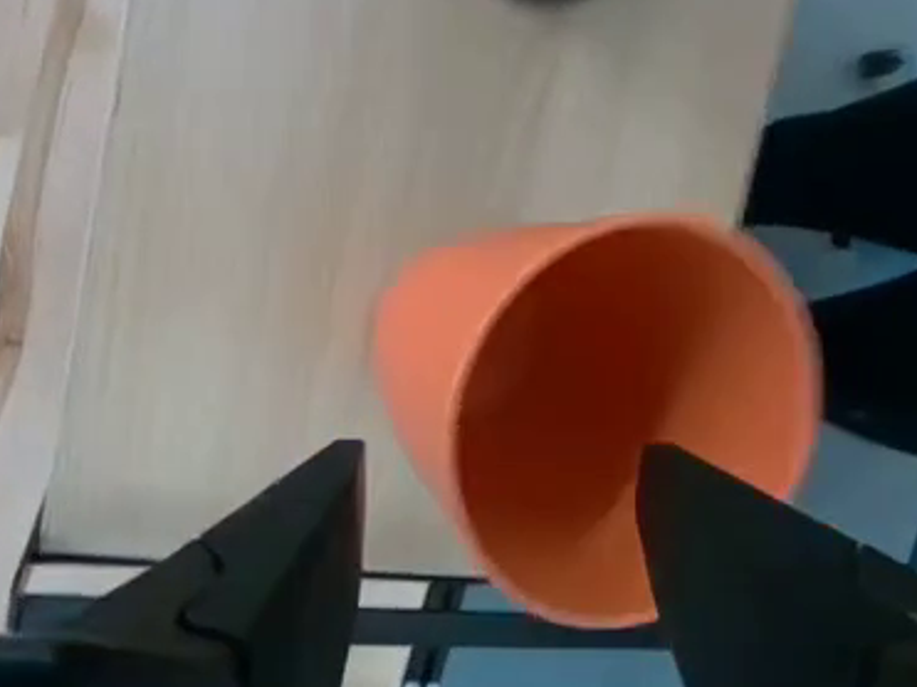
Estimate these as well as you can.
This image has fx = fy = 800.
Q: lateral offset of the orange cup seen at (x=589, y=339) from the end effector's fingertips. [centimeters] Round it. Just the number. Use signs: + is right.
3

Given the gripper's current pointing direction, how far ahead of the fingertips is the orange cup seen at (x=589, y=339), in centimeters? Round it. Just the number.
10

